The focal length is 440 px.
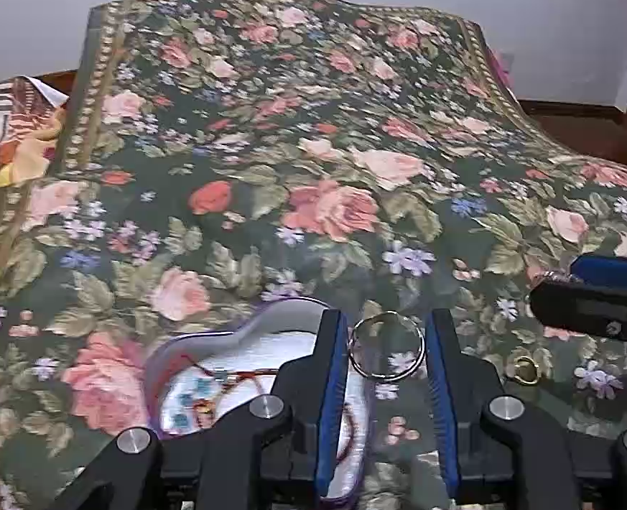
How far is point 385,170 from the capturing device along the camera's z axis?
0.32m

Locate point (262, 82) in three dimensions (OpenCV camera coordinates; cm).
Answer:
(-7.6, -23.4, 57.5)

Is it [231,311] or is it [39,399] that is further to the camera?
[231,311]

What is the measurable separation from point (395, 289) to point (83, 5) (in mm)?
1508

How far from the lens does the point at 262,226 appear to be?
0.858 ft

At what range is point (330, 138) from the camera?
1.122 feet

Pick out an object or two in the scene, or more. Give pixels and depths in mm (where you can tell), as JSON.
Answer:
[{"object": "small gold ring", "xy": [523, 369]}, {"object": "floral bedspread", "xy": [279, 152], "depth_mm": 315}, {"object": "plain silver ring", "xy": [388, 348]}, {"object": "open purple jewelry box", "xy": [215, 383], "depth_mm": 186}]

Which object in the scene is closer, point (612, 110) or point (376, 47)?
point (376, 47)

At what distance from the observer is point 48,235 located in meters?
0.26

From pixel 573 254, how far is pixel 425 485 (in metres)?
0.18

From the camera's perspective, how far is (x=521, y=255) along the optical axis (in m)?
0.26

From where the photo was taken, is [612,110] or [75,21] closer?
[75,21]

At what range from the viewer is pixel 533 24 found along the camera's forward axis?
153.1cm

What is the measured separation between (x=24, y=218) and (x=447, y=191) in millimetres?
314

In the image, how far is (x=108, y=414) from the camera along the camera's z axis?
0.19m

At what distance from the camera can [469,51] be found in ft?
2.48

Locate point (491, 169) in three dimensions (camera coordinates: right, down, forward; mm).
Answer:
(143, -68, 330)

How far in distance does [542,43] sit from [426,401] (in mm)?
1967
